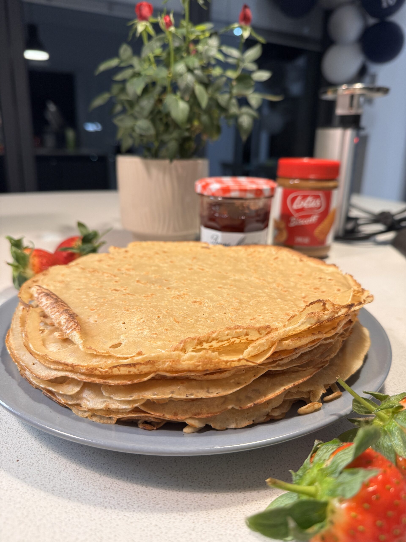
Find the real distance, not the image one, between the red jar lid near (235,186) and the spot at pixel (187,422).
I'd say 29.2 cm.
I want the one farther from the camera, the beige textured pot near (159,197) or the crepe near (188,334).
The beige textured pot sits farther back.
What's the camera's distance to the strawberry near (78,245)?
Roughly 57.5 cm.
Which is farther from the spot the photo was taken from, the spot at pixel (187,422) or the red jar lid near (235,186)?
The more distant is the red jar lid near (235,186).
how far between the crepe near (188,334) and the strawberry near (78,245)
It comes to 23.7 cm.
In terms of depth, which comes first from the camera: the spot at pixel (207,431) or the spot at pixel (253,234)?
It's the spot at pixel (207,431).
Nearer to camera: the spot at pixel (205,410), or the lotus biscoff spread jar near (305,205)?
It's the spot at pixel (205,410).
